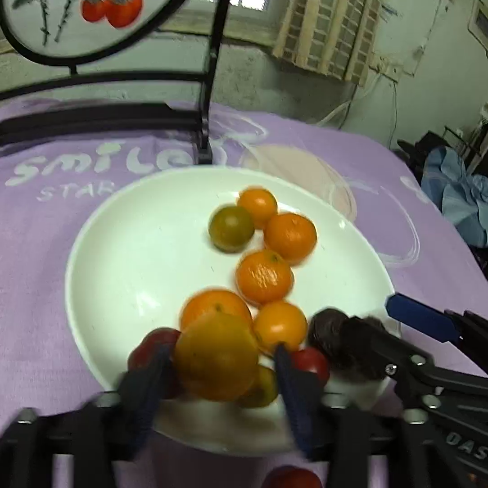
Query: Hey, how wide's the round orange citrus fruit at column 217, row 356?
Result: 1.3 inches
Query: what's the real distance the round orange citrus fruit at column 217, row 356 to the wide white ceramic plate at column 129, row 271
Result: 5.2 inches
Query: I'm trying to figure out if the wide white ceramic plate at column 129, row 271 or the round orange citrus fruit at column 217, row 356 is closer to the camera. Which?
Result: the round orange citrus fruit
